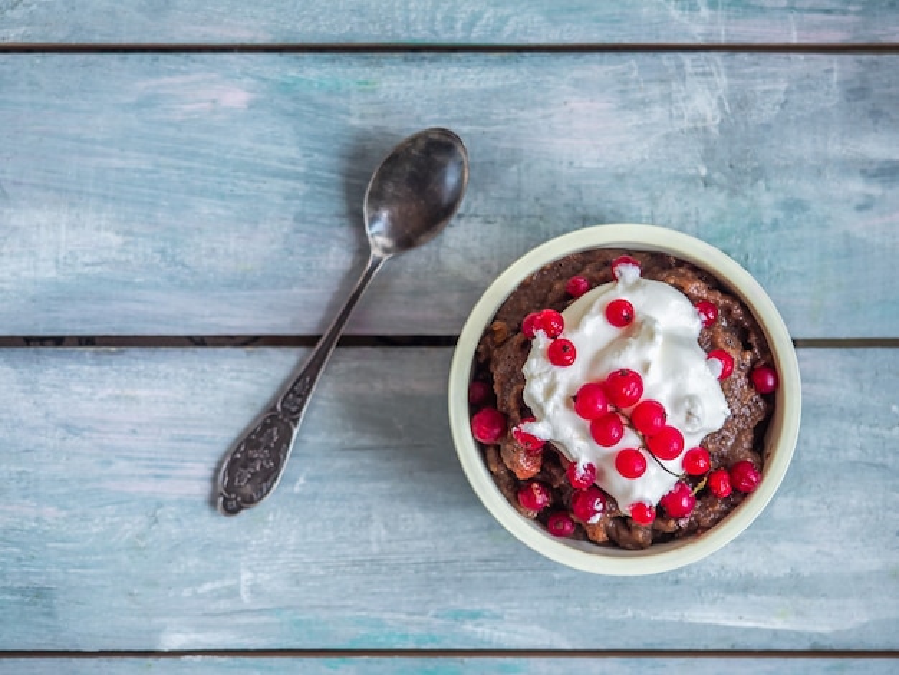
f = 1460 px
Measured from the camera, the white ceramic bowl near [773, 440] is 431 millimetres away.
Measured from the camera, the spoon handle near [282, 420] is 478 millimetres away.
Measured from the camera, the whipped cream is 404 millimetres away.
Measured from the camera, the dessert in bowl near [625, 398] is 398 millimetres away.
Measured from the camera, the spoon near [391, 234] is 475 millimetres away.
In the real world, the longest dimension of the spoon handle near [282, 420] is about 99 millimetres.
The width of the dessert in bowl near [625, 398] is 102 millimetres.
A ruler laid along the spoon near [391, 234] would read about 145 millimetres.
